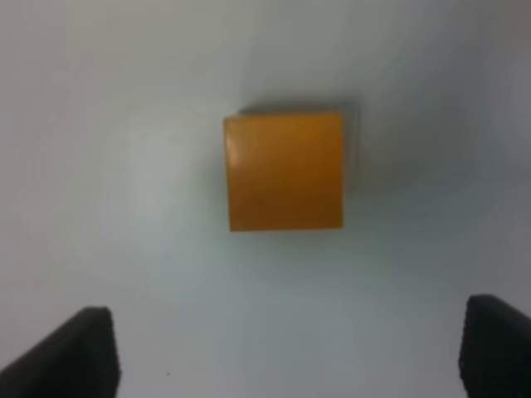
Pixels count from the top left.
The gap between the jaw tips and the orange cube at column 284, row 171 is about 6.3 cm.
